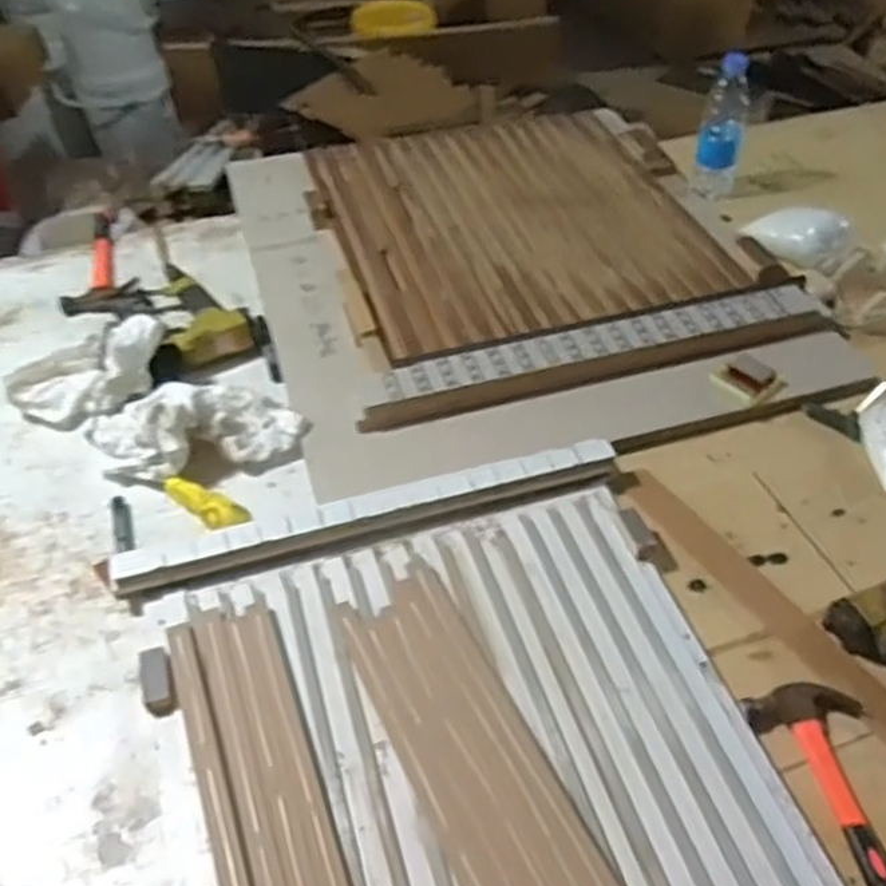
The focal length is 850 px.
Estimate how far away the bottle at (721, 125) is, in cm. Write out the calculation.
Edge pixels: (735, 51), (710, 198)
True size ≈ 23.0 cm
Apparent size = √((735 - 710)² + (198 - 51)²) = 149 px
Distance = focal length · true size / apparent size = 850 · 23.0 / 149 = 131.2 cm
